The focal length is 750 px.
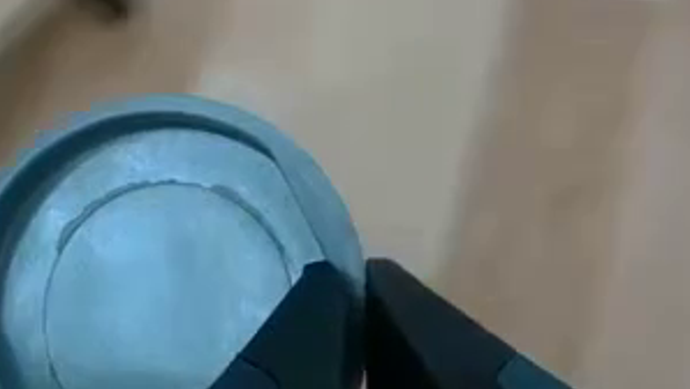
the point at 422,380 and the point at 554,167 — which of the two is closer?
the point at 422,380

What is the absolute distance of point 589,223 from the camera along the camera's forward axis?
0.786 ft

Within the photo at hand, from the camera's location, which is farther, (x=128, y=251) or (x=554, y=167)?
(x=554, y=167)

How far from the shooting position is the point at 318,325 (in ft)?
0.273

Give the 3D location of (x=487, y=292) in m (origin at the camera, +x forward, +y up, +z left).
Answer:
(0.235, -0.030, -0.043)

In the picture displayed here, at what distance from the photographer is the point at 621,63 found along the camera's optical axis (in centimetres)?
24.7

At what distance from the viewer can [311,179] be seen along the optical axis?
11.3 cm

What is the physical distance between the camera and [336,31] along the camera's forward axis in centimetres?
24.4

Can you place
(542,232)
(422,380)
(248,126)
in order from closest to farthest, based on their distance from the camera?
(422,380) < (248,126) < (542,232)

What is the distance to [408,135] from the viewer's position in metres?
0.241

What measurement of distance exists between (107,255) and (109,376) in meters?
0.018

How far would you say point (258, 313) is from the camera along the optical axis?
114 mm

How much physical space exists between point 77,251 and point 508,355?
7.1 centimetres

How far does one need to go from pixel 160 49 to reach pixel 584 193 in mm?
142

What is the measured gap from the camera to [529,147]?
242 mm

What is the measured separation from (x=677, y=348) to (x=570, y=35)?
10.2cm

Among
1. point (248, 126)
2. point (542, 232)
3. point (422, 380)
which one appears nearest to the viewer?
point (422, 380)

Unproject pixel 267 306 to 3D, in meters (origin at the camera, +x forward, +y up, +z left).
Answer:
(0.114, -0.017, 0.012)

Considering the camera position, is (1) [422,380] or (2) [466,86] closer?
(1) [422,380]

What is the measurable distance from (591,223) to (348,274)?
15.6 cm

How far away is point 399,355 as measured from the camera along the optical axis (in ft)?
0.271

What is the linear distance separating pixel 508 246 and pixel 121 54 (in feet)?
0.452

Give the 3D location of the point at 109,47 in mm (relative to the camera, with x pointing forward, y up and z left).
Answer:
(239, 48, 77)
